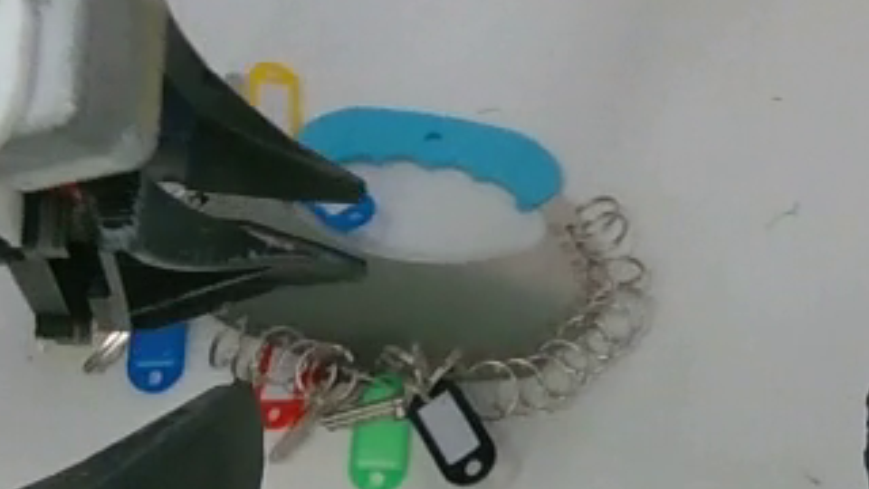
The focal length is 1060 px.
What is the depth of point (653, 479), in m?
0.39
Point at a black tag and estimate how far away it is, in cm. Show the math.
Position in the image: (463, 455)
Endpoints: (429, 394), (481, 480)
Span in the image = sqrt((481 - 429)^2 + (480 - 394)^2) = 100 px
Actual span: about 3.8 cm
Distance = focal length * actual span / span in the image = 1060 * 3.8 / 100 = 40.3 cm
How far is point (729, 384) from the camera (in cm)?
40.5
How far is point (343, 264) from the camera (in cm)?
35.5
